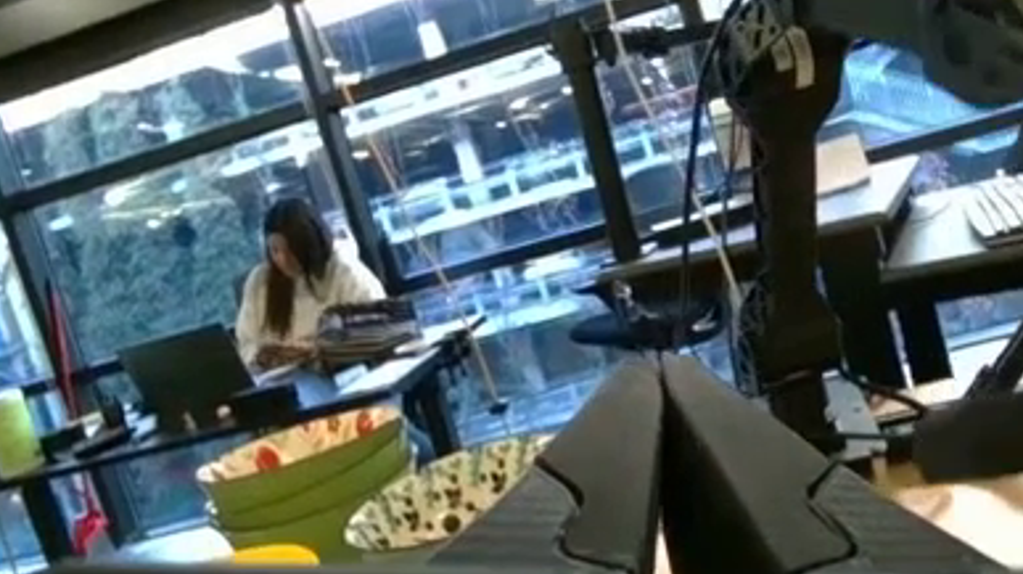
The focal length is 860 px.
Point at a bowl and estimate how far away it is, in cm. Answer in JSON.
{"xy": [289, 461], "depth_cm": 44.9}
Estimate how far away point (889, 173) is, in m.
1.503
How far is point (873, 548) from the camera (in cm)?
5.9
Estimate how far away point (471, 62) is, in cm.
326.6
